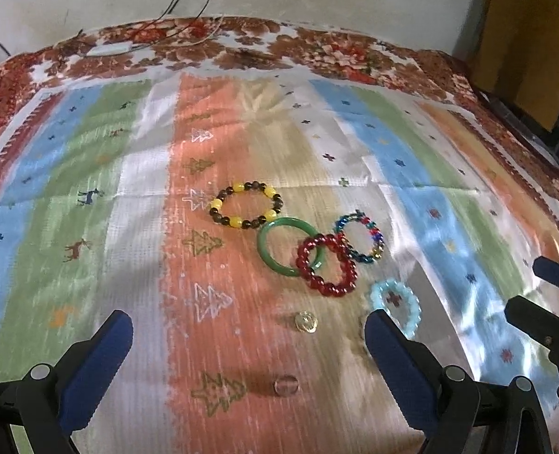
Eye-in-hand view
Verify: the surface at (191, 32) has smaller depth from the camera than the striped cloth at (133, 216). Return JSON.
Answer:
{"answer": false}
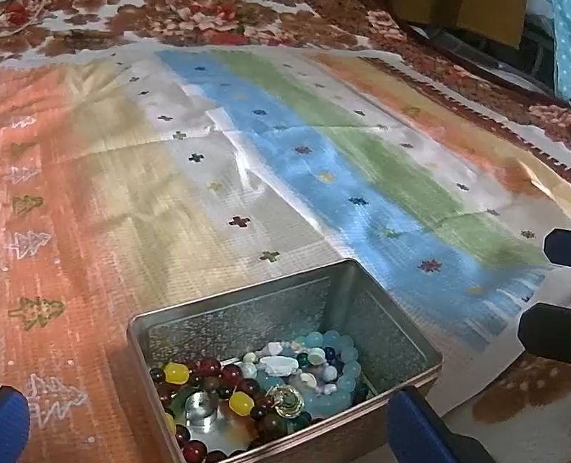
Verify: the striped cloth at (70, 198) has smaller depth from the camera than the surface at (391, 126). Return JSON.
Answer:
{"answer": true}
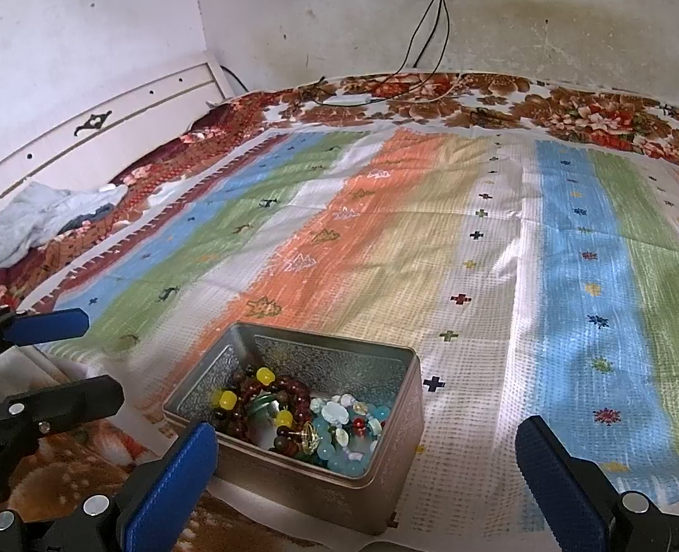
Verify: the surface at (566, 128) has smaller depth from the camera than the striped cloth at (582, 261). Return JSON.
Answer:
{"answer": false}
